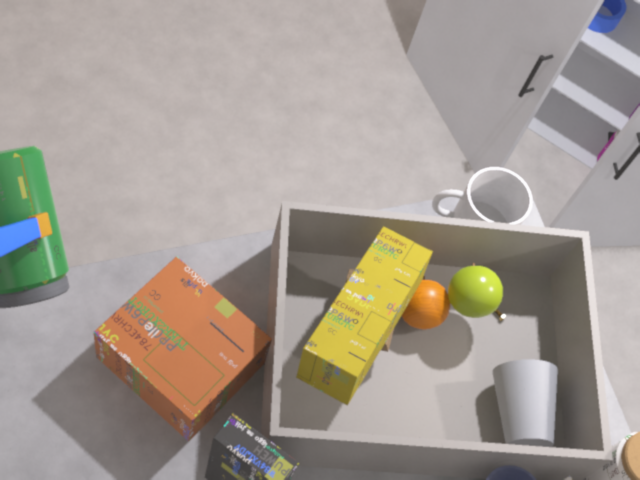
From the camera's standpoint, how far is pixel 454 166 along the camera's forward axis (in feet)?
8.529

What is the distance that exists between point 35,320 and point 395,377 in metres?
0.461

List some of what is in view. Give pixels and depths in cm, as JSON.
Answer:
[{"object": "cup", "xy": [527, 401], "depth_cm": 125.4}]

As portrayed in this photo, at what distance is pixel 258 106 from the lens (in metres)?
2.591

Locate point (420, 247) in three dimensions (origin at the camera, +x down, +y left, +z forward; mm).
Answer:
(9, -123, 1260)

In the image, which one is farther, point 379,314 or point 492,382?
point 492,382

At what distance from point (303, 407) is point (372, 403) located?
0.291 ft

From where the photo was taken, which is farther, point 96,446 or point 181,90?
point 181,90

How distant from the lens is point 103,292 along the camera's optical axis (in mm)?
1316

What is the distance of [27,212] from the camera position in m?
0.993

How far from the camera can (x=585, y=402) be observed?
126.1 cm

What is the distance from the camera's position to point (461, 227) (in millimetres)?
1308

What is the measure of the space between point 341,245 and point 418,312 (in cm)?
14.0

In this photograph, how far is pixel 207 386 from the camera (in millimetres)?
1191

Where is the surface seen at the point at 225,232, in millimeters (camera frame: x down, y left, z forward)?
(-18, 222, 2415)

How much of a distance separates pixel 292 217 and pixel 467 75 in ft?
4.251

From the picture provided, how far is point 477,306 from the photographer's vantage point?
50.74 inches

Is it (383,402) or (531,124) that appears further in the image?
(531,124)
